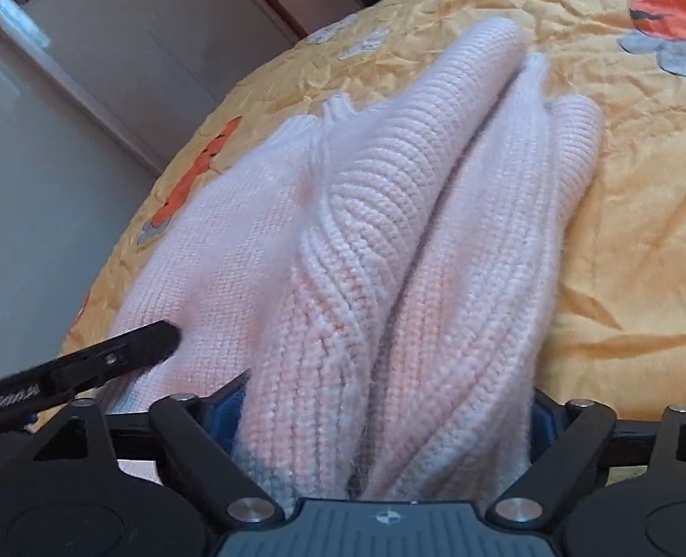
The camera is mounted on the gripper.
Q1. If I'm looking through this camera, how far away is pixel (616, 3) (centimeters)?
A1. 22.8 cm.

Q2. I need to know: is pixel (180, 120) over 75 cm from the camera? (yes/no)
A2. Yes.

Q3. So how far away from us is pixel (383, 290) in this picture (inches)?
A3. 4.4 in.

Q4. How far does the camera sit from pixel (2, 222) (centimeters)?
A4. 77.8 cm.

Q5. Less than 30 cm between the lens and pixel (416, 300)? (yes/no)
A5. Yes.

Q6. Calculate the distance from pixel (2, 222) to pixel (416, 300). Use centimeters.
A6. 101.4 cm.

